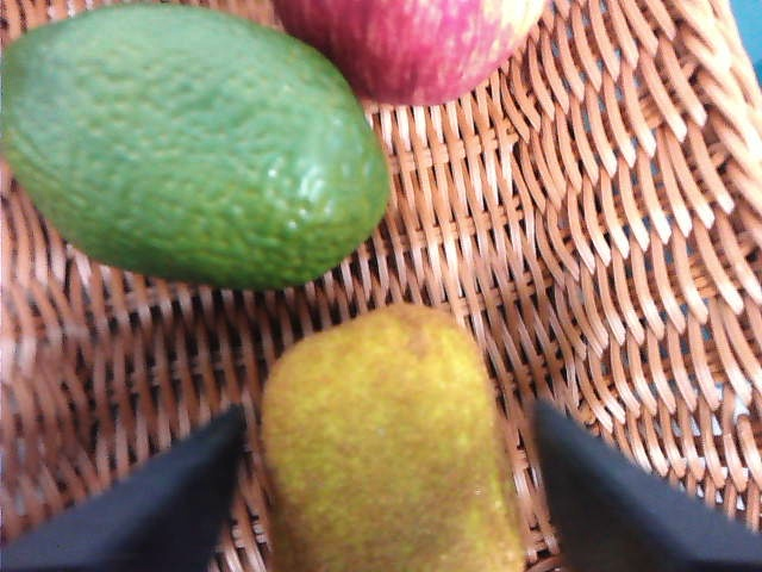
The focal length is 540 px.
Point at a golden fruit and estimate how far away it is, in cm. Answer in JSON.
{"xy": [388, 440], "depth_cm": 10.0}
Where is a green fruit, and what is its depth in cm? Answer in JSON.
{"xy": [189, 144], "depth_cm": 10.1}
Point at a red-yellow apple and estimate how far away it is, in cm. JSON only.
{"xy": [411, 42], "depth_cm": 11.4}
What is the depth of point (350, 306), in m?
0.15
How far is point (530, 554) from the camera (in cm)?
14.6
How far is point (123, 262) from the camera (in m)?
0.11
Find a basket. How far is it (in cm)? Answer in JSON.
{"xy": [620, 238], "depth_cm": 14.1}
